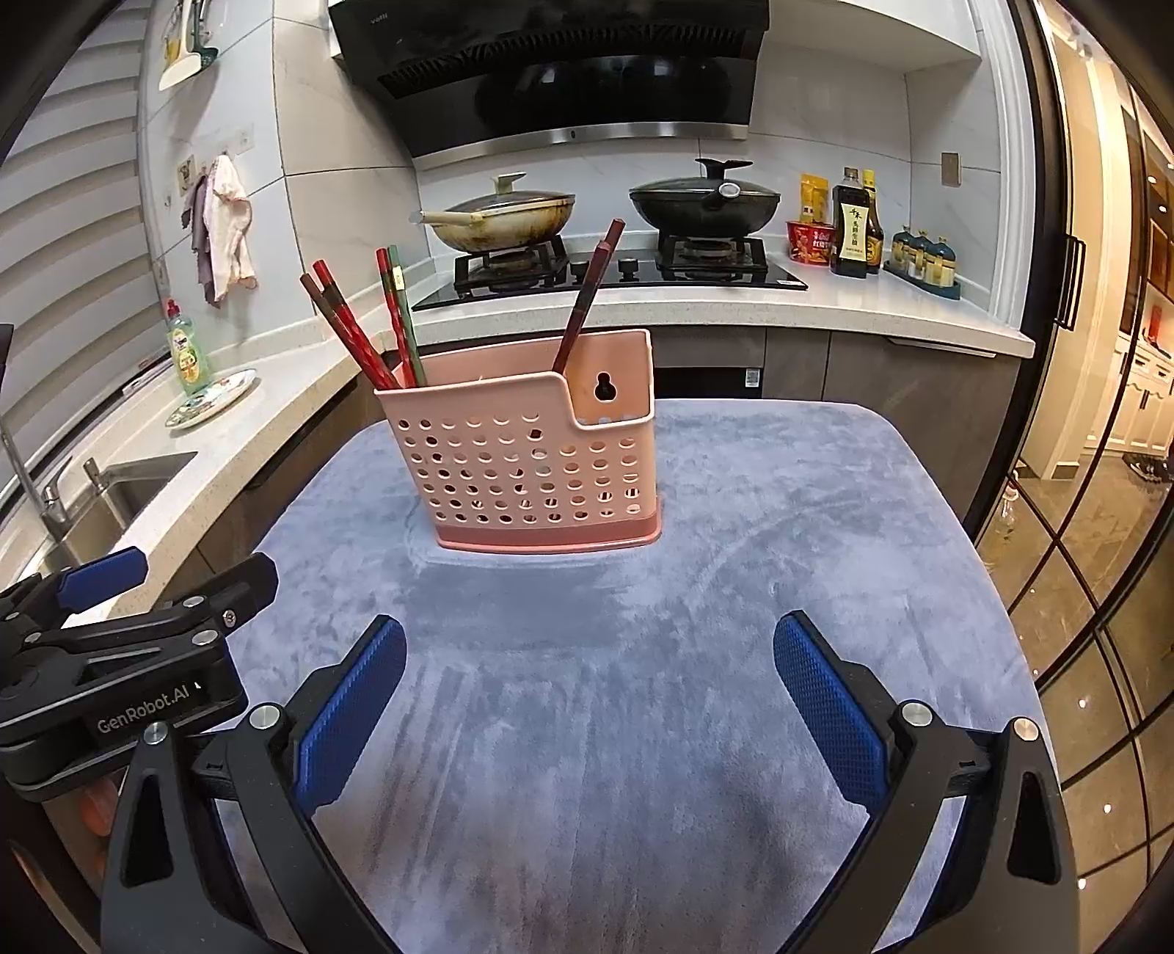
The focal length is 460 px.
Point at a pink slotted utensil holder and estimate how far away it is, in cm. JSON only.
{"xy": [523, 459], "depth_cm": 29.7}
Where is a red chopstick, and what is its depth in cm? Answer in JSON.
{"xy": [381, 253], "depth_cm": 29.0}
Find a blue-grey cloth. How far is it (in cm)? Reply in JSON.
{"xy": [588, 763], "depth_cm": 21.3}
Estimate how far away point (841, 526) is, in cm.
32.5
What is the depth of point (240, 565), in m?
0.118
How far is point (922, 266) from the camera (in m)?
0.794
